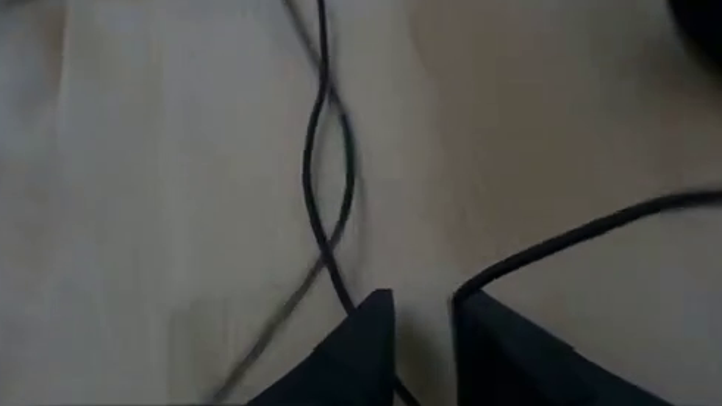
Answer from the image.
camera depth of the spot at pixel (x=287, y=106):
14.3 cm
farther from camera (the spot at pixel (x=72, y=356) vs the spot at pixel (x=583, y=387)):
the spot at pixel (x=72, y=356)
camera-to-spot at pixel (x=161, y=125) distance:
15.5 cm
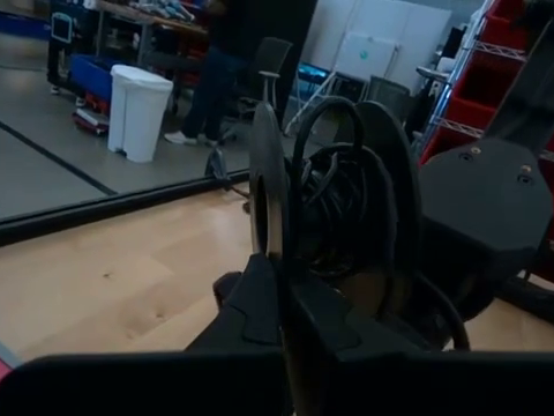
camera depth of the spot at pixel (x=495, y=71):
174.0 cm
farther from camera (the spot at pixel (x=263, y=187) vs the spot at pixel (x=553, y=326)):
the spot at pixel (x=553, y=326)
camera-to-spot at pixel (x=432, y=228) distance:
18.0 cm
